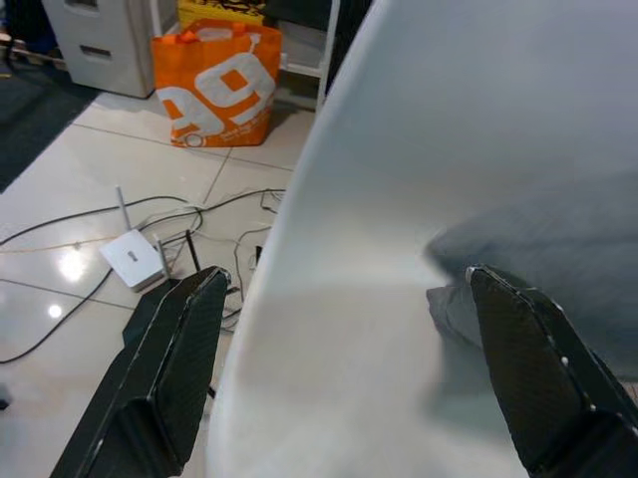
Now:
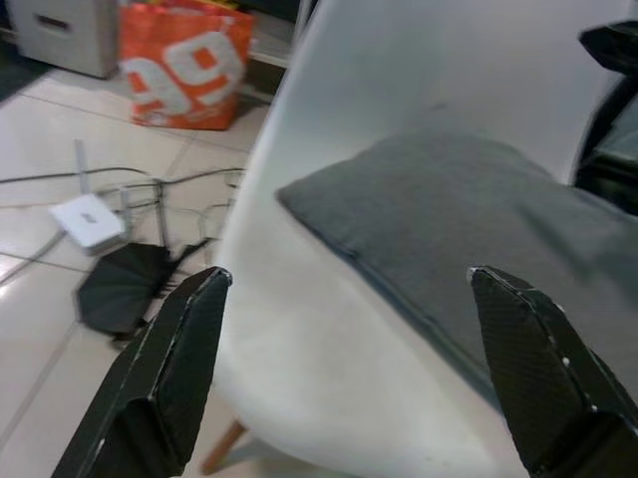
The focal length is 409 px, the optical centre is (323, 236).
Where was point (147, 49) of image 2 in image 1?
[178, 78]
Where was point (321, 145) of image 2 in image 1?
[326, 235]
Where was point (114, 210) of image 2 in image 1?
[154, 245]
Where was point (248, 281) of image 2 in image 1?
[247, 395]
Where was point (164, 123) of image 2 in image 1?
[201, 144]
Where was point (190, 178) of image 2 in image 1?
[226, 203]
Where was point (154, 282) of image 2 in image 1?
hidden
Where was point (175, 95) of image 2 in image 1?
[209, 118]
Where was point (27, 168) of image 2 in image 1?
[79, 204]
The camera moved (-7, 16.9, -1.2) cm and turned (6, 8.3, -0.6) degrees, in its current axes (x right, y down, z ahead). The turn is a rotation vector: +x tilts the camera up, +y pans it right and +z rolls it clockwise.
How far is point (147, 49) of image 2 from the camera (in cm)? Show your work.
Same point in image 1: (178, 78)
Lens distortion: small
With the camera's turn undone = (178, 78) rotated by (-6, -8.3, 0.6) degrees = (115, 115)
Disparity in y = 115 - 49 = 66 px
Pixels from centre = 115 - 236 = -121 px
Depth = (focal length * move down - pixels from centre * move ahead) / disparity = (409 * 16.9 - (-121) * (-1.2)) / 66 = (6912.1 - 145.2) / 66 = 6766.9 / 66 = 102.5 cm
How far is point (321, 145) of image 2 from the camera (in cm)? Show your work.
Same point in image 1: (326, 235)
Lens distortion: small
With the camera's turn undone = (326, 235) rotated by (-6, -8.3, 0.6) degrees = (266, 278)
Disparity in y = 278 - 145 = 133 px
Pixels from centre = 278 - 236 = 42 px
Depth = (focal length * move down - pixels from centre * move ahead) / disparity = (409 * 16.9 - 42 * (-1.2)) / 133 = (6912.1 - (-50.4)) / 133 = 6962.5 / 133 = 52.3 cm
